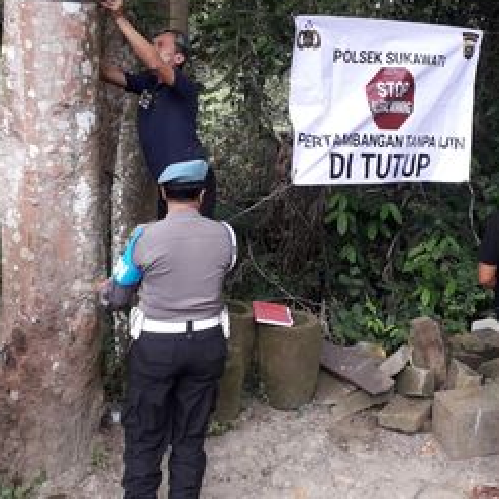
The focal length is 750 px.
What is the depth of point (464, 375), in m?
4.418
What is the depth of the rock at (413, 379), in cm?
440.6
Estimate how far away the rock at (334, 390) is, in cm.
450.0
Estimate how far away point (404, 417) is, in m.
4.254
